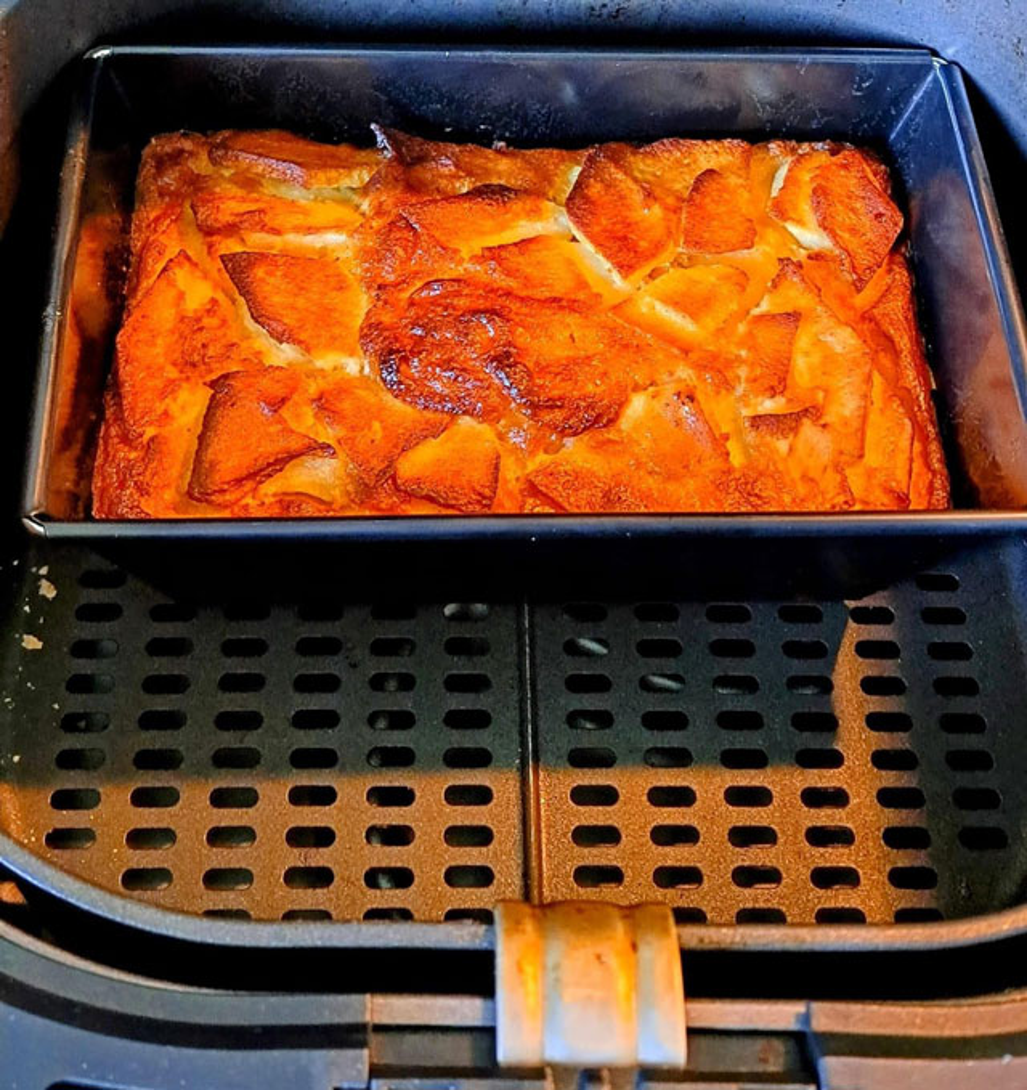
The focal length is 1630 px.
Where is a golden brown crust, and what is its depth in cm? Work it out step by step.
Pixel: (511, 336)
Endpoints: (119, 336), (915, 336)
Apparent size = 915 - 119 = 796 px
Real size ≈ 18.5 cm
Distance = focal length × real size / apparent size = 1630 × 18.5 / 796 = 37.9 cm
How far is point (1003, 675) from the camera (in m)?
0.364
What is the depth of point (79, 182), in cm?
37.0
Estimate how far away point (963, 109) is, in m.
0.391
